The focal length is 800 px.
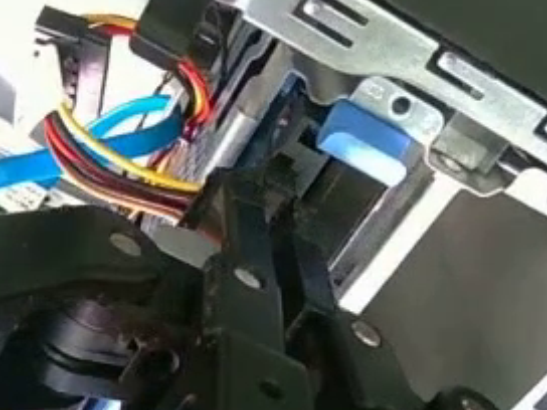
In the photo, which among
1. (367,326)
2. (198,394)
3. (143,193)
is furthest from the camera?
(143,193)

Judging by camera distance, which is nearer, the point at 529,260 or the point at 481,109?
the point at 481,109

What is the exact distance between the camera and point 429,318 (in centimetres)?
26.6

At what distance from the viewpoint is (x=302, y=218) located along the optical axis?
164 mm

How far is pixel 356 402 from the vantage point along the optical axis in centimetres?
10.7

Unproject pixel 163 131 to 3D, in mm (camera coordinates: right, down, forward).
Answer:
(-29, -19, 209)

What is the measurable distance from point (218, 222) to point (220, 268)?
0.065 ft

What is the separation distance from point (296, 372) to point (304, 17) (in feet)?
0.199

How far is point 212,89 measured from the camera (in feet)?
0.700

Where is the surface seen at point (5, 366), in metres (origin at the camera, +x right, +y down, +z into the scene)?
(-0.035, 0.021, 0.100)

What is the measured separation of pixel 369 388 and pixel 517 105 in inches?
2.19

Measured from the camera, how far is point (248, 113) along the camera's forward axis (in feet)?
0.527

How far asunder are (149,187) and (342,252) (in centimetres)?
4.2

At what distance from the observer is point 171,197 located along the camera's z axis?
160 mm

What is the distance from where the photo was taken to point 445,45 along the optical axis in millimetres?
131

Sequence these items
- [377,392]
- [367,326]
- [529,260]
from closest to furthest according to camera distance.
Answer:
[377,392] → [367,326] → [529,260]

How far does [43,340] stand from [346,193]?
0.252 feet

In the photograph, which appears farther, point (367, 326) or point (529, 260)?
point (529, 260)

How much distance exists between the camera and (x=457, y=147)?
160 mm

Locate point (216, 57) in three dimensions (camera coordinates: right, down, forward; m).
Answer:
(-0.015, -0.039, 0.214)

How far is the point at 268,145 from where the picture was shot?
0.531 feet

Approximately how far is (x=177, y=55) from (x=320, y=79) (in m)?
0.032
